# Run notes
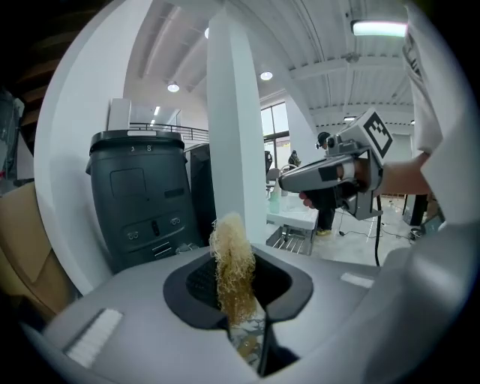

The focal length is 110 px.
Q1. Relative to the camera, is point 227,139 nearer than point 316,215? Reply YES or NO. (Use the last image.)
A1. YES

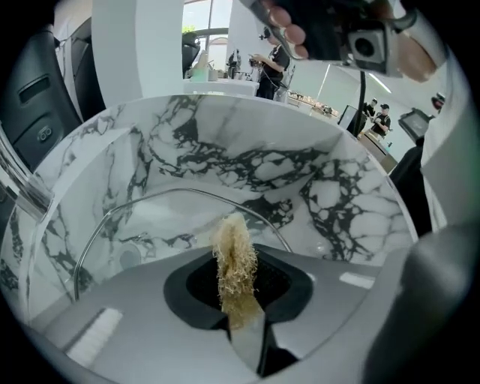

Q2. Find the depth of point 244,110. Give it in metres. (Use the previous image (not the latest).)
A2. 0.464 meters

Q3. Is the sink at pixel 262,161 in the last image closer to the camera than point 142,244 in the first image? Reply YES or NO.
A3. YES

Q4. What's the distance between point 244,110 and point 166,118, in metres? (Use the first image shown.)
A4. 5.739 meters

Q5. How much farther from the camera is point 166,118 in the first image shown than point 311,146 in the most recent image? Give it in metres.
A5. 4.074 meters

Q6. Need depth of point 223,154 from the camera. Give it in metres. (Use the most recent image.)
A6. 0.175 meters

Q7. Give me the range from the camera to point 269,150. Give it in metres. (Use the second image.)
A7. 0.153 meters

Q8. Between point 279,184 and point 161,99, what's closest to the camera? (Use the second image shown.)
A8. point 161,99

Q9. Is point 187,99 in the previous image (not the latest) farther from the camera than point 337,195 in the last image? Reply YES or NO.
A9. YES

